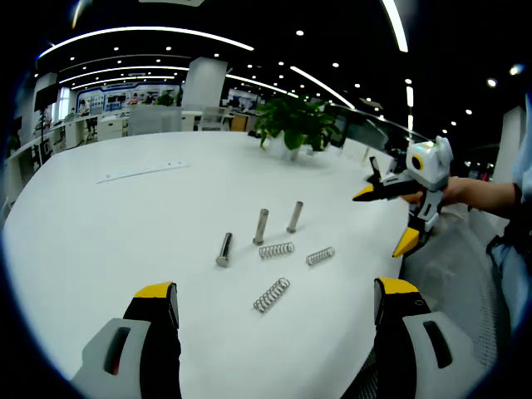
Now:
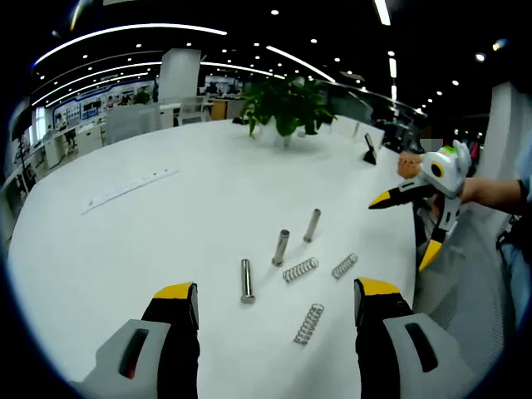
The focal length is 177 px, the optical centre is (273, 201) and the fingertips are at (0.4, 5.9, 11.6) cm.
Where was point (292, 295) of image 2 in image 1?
[263, 268]
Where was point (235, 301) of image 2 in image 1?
[212, 263]
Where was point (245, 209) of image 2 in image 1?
[241, 200]
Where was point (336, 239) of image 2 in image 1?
[318, 234]
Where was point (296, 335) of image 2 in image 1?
[256, 302]
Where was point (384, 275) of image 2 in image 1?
[360, 271]
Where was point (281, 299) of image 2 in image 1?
[253, 270]
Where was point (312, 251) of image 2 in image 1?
[291, 239]
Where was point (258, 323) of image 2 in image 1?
[227, 285]
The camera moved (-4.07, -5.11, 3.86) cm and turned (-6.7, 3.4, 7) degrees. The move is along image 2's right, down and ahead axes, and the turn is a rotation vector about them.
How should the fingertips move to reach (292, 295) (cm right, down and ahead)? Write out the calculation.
Same point in image 1: (263, 268)
Lens distortion: too large to triangulate
Depth ≈ 19.8 cm
Right of the camera ≈ 2.4 cm
Down from the camera ≈ 11.8 cm
Offset = (right, down, depth) - fingertips = (2.4, 11.8, 19.8) - (0.4, 5.9, 11.6) = (2.0, 5.9, 8.2) cm
Would the fingertips close on that exact spot? no
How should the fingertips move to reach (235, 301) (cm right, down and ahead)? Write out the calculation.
Same point in image 1: (212, 263)
Lens distortion: too large to triangulate
Depth ≈ 18.1 cm
Right of the camera ≈ -4.4 cm
Down from the camera ≈ 11.8 cm
Offset = (right, down, depth) - fingertips = (-4.4, 11.8, 18.1) - (0.4, 5.9, 11.6) = (-4.8, 5.9, 6.5) cm
Would the fingertips close on that exact spot? no
